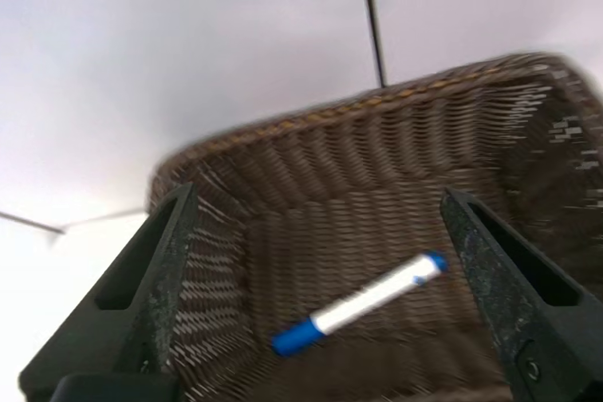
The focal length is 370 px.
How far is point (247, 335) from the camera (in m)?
0.323
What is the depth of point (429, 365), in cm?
23.2
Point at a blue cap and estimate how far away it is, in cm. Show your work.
Pixel: (298, 338)
Opposite edges: (274, 350), (316, 328)
Size in pixels = √((316 − 274)² + (350 − 328)²) = 47 px
Physical size ≈ 4.0 cm
Distance = focal length × physical size ÷ size in pixels = 370 × 4.0 ÷ 47 = 31.5 cm
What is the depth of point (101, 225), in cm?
43.7
